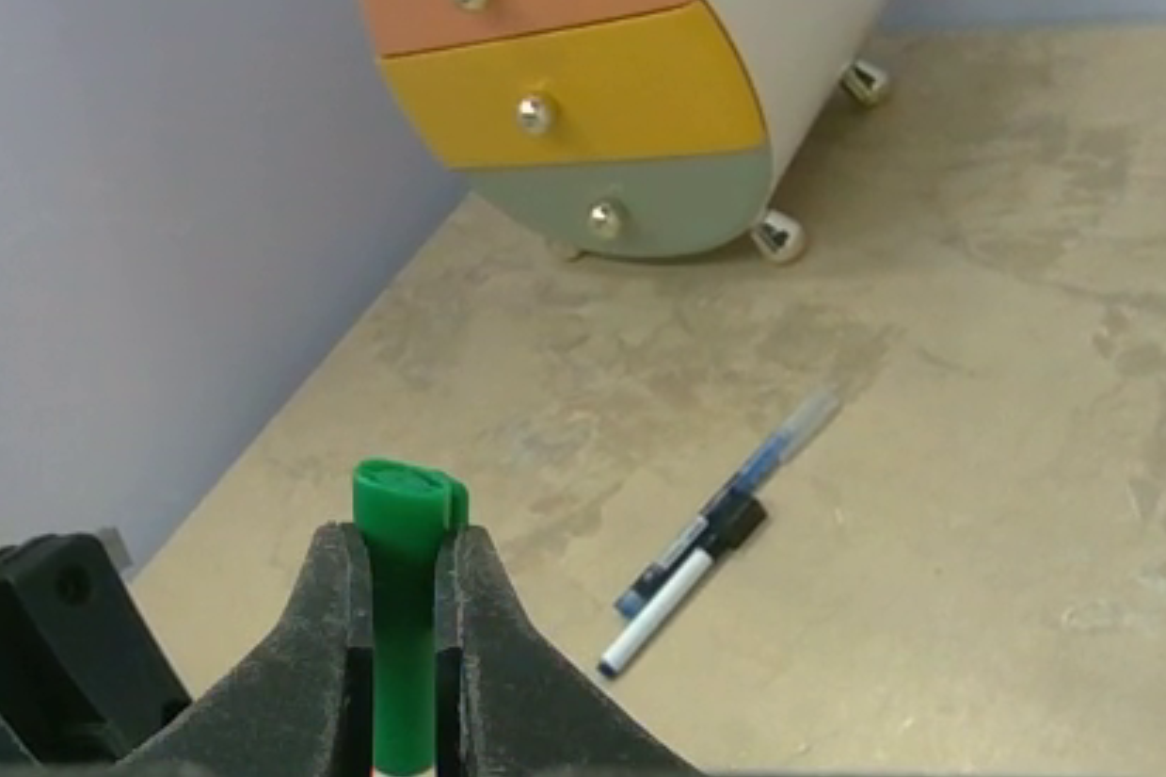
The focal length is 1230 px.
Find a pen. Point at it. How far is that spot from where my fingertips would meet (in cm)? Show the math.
Where the fingertips would meet: at (408, 550), depth ≈ 15.0 cm
Pen: at (817, 411), depth ≈ 57.3 cm
Ahead = object depth - fingertip depth = 57.3 - 15.0 = 42.3 cm
Right of the fingertips ≈ 18.8 cm
Down from the fingertips ≈ -2.0 cm
Total distance = √(ahead² + right² + down²) = √(42.3² + 18.8² + (-2.0)²) = 46.3 cm
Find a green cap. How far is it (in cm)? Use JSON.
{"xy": [410, 501], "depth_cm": 13.6}
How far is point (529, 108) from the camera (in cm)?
62.0
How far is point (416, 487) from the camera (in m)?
0.138
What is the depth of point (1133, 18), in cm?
64.1
